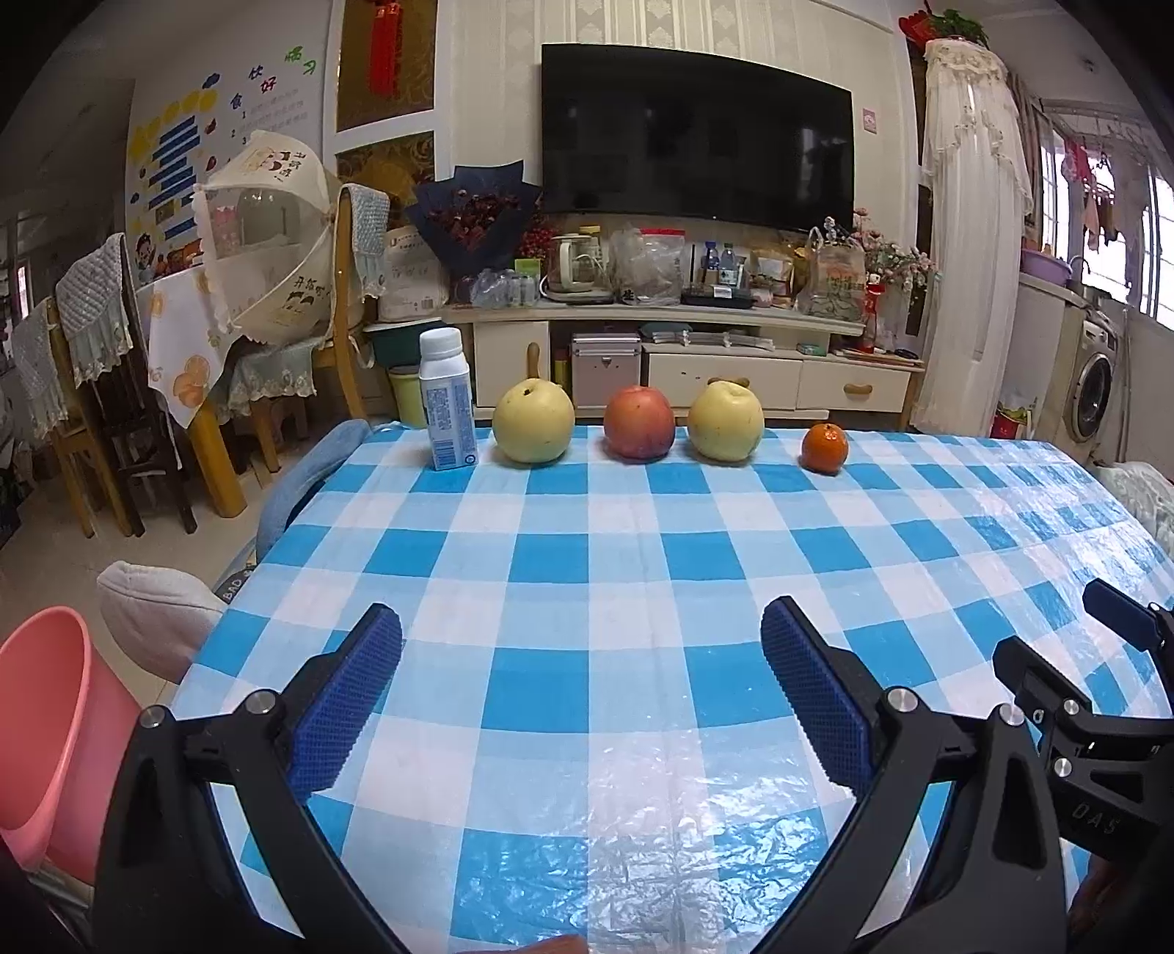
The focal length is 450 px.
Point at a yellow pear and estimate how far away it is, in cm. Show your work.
Position in the image: (533, 422)
Opposite edges: (533, 378), (533, 462)
Size in pixels = 462 − 378 = 84 px
Actual size ≈ 8.2 cm
Distance from the camera = focal length × actual size ÷ size in pixels = 450 × 8.2 ÷ 84 = 43.9 cm
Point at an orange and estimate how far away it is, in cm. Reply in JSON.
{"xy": [823, 448], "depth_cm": 41.1}
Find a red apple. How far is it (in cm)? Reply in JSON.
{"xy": [638, 424], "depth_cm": 42.2}
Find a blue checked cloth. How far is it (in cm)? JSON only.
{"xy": [587, 557], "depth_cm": 32.4}
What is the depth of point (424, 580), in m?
0.299
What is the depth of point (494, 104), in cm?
119.2
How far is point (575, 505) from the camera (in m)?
0.381
